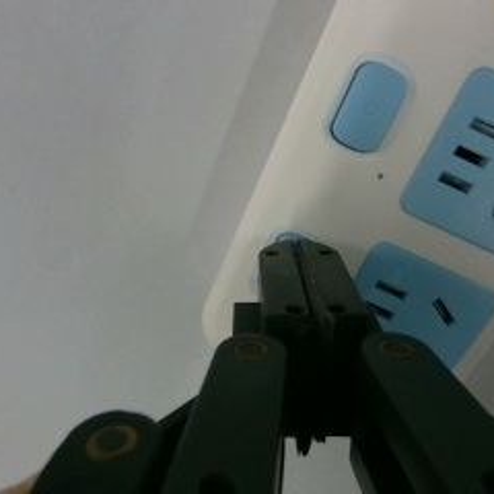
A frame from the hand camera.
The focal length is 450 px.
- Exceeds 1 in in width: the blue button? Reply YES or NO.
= NO
